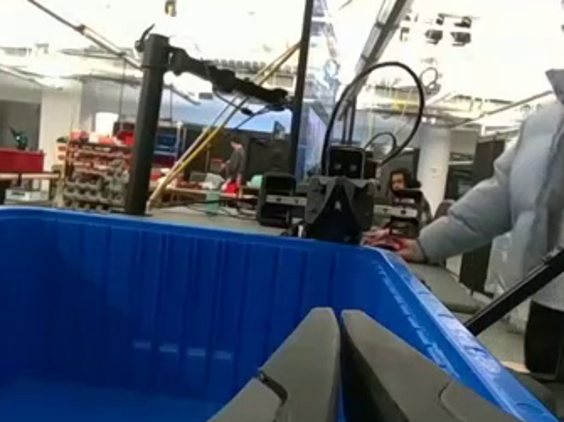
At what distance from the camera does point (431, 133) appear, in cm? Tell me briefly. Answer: The estimated depth of point (431, 133) from the camera is 465 cm.
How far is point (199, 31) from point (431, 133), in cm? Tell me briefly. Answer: Measured point to point, point (199, 31) and point (431, 133) are 216 cm apart.
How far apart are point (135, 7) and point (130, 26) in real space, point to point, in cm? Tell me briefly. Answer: Taking depth into account, point (135, 7) and point (130, 26) are 16 cm apart.
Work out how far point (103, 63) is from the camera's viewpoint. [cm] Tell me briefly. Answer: From the lens, point (103, 63) is about 490 cm away.
